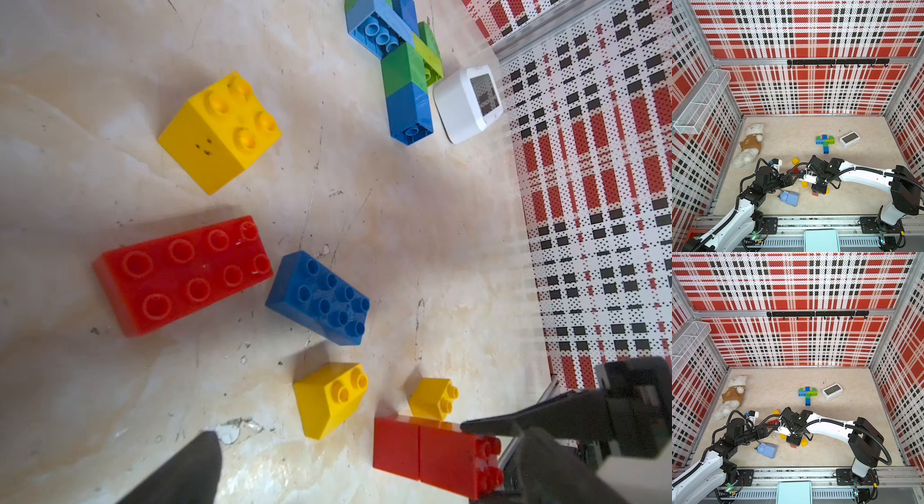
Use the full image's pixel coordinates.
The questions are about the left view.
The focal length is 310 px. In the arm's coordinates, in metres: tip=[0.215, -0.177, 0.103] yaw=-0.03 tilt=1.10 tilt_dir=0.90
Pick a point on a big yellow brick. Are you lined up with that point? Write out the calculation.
Big yellow brick: at (219, 132)
Spot straight below the gripper: (225, 423)
Error right in the image ≈ -0.041 m
Error up in the image ≈ 0.112 m
Image right, in the arm's axes = (cos(yaw), sin(yaw)) = (cos(-0.03), sin(-0.03)) = (1.000, -0.030)
Image up, in the arm's axes = (-sin(yaw), cos(yaw)) = (0.030, 1.000)
Move = error right × image right + error up × image up = -0.041 × (1.000, -0.030) + 0.112 × (0.030, 1.000) = (-0.038, 0.113) m
Target = tip + move = (0.215, -0.177) + (-0.038, 0.113) = (0.177, -0.064) m
Distance to move = √((-0.038)² + 0.113²) = 0.119 m
Lined up (within 0.02 m)? 0.119 ≥ 0.02, so no
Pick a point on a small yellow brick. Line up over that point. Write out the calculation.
Small yellow brick: at (330, 397)
Spot straight below the gripper: (225, 423)
Error right in the image ≈ 0.041 m
Error up in the image ≈ 0.011 m
Image right, in the arm's axes = (cos(yaw), sin(yaw)) = (cos(-0.03), sin(-0.03)) = (1.000, -0.030)
Image up, in the arm's axes = (-sin(yaw), cos(yaw)) = (0.030, 1.000)
Move = error right × image right + error up × image up = 0.041 × (1.000, -0.030) + 0.011 × (0.030, 1.000) = (0.041, 0.010) m
Target = tip + move = (0.215, -0.177) + (0.041, 0.010) = (0.256, -0.167) m
Distance to move = √(0.041² + 0.010²) = 0.042 m
Already lined up (within 0.02 m)? 0.042 ≥ 0.02, so no
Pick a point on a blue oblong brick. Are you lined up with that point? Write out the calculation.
Blue oblong brick: at (318, 297)
Spot straight below the gripper: (225, 423)
Error right in the image ≈ 0.035 m
Error up in the image ≈ 0.063 m
Image right, in the arm's axes = (cos(yaw), sin(yaw)) = (cos(-0.03), sin(-0.03)) = (1.000, -0.030)
Image up, in the arm's axes = (-sin(yaw), cos(yaw)) = (0.030, 1.000)
Move = error right × image right + error up × image up = 0.035 × (1.000, -0.030) + 0.063 × (0.030, 1.000) = (0.037, 0.062) m
Target = tip + move = (0.215, -0.177) + (0.037, 0.062) = (0.252, -0.115) m
Distance to move = √(0.037² + 0.062²) = 0.072 m
Lined up (within 0.02 m)? 0.072 ≥ 0.02, so no
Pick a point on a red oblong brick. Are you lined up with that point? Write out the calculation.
Red oblong brick: at (183, 274)
Spot straight below the gripper: (225, 423)
Error right in the image ≈ -0.038 m
Error up in the image ≈ 0.058 m
Image right, in the arm's axes = (cos(yaw), sin(yaw)) = (cos(-0.03), sin(-0.03)) = (1.000, -0.030)
Image up, in the arm's axes = (-sin(yaw), cos(yaw)) = (0.030, 1.000)
Move = error right × image right + error up × image up = -0.038 × (1.000, -0.030) + 0.058 × (0.030, 1.000) = (-0.036, 0.059) m
Target = tip + move = (0.215, -0.177) + (-0.036, 0.059) = (0.179, -0.118) m
Distance to move = √((-0.036)² + 0.059²) = 0.069 m
Lined up (within 0.02 m)? 0.069 ≥ 0.02, so no
